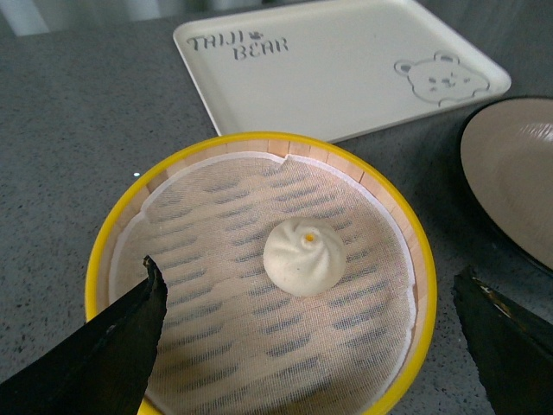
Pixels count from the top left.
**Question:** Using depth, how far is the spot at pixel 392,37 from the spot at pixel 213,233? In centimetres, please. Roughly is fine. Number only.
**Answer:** 44

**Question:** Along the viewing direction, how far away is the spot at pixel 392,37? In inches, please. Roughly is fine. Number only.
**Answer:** 20

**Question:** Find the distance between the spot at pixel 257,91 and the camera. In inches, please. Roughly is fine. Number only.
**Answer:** 16

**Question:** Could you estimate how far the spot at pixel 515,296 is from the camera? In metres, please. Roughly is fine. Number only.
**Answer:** 0.28

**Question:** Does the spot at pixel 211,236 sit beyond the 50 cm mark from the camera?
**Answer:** No

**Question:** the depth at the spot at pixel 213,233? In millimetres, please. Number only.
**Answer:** 264

